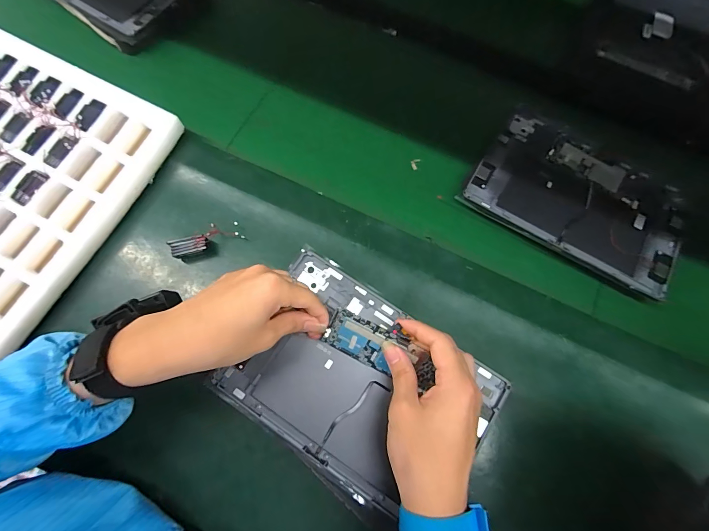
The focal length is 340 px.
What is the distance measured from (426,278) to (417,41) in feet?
1.338

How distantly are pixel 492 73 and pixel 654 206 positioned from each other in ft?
1.034

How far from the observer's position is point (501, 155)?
0.426 metres

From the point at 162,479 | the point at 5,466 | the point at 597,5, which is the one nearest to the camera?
the point at 5,466

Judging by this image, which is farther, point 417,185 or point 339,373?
point 417,185

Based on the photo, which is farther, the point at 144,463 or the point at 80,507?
the point at 144,463

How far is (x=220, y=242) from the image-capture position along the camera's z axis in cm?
38.7

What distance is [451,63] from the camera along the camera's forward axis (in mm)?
563

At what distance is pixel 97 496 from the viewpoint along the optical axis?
27.5 cm

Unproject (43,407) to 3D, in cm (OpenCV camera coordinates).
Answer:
(-21.0, 9.5, 23.2)

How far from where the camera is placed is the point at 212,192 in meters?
0.398

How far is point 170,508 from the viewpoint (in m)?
0.319

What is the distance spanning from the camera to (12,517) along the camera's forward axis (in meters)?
0.235

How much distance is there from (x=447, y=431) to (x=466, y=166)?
31.8cm

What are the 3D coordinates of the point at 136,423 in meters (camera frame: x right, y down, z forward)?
(-0.213, 0.155, 0.336)

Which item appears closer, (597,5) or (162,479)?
(162,479)

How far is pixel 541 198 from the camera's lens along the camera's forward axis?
415 mm

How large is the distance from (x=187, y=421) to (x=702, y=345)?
1.824 ft

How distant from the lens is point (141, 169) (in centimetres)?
39.4

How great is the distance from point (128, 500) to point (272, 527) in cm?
12.8

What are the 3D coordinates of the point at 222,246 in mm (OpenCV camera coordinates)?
(-149, -21, 387)

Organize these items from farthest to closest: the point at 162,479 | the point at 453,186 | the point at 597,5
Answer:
1. the point at 597,5
2. the point at 453,186
3. the point at 162,479

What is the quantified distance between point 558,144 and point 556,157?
0.020 meters
